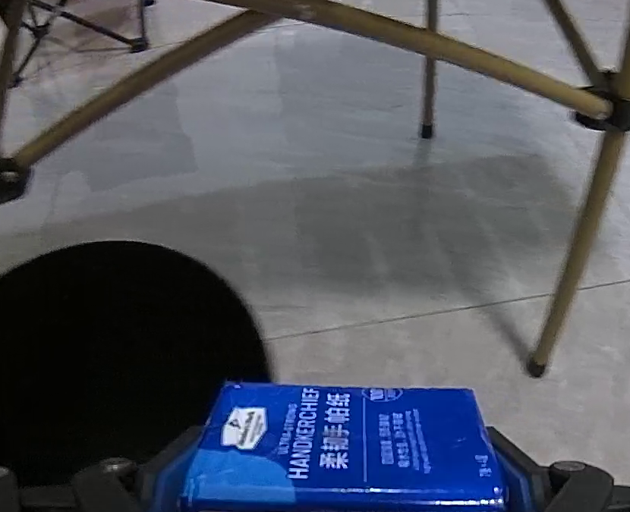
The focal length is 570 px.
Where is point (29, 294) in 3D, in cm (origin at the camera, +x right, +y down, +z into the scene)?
(-17.2, 2.0, 30.9)

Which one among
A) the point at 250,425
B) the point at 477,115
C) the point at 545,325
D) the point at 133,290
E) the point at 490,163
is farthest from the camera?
the point at 477,115

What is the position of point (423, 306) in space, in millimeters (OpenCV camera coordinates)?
(118, 55, 604)

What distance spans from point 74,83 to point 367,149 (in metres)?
0.660

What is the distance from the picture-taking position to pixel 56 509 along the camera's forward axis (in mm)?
83

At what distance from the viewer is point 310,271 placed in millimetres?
651

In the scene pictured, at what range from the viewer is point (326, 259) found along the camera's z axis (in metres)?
0.662

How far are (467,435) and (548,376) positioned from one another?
0.471m

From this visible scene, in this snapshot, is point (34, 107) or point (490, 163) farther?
point (34, 107)

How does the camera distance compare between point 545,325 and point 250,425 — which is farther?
point 545,325

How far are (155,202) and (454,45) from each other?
0.566m

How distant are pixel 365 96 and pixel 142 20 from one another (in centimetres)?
58.2

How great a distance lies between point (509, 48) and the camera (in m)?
1.044

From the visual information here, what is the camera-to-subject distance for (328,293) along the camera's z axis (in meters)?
0.627

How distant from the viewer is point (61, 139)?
0.977ft

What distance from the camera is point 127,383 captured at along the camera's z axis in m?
0.384

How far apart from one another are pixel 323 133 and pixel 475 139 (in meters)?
0.229

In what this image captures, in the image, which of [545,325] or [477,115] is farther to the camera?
[477,115]

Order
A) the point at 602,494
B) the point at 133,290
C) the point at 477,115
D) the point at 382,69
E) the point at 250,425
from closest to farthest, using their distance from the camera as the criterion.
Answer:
the point at 602,494 < the point at 250,425 < the point at 133,290 < the point at 477,115 < the point at 382,69

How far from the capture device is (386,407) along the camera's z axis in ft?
0.419

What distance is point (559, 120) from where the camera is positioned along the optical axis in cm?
85.4

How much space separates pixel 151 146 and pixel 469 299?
1.785 ft

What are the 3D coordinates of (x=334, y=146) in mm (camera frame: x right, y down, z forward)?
(27, -160, 816)
